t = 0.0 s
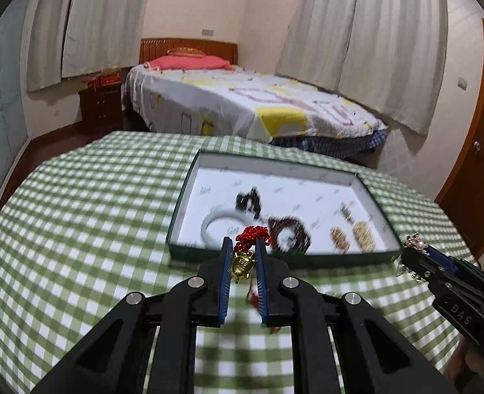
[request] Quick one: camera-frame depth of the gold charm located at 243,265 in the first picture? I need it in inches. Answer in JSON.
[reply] {"value_in": 4.6}
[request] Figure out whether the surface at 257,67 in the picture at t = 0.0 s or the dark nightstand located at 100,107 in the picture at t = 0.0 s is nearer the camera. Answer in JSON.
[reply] {"value": "dark nightstand located at 100,107 in the picture at t = 0.0 s"}
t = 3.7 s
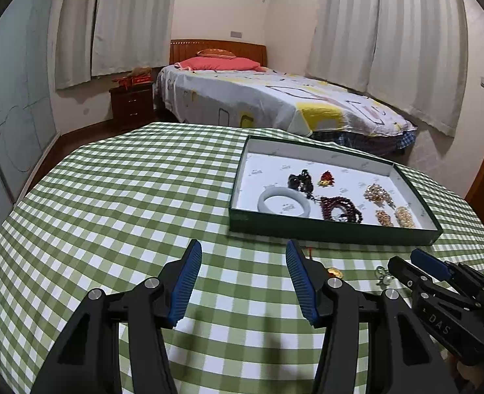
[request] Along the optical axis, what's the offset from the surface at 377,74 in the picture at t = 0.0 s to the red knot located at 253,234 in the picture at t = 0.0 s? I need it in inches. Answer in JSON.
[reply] {"value_in": -37.9}
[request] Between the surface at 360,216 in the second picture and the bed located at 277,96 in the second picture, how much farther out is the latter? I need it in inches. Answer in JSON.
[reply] {"value_in": 13.0}
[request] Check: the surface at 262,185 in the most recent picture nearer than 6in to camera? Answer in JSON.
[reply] {"value": false}
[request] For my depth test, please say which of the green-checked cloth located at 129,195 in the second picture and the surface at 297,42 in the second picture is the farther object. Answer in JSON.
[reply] {"value": "surface at 297,42 in the second picture"}
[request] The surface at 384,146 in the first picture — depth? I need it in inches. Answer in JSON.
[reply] {"value_in": 53.1}
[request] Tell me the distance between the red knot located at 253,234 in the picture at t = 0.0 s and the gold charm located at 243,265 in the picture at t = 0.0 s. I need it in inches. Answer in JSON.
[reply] {"value_in": 0.9}
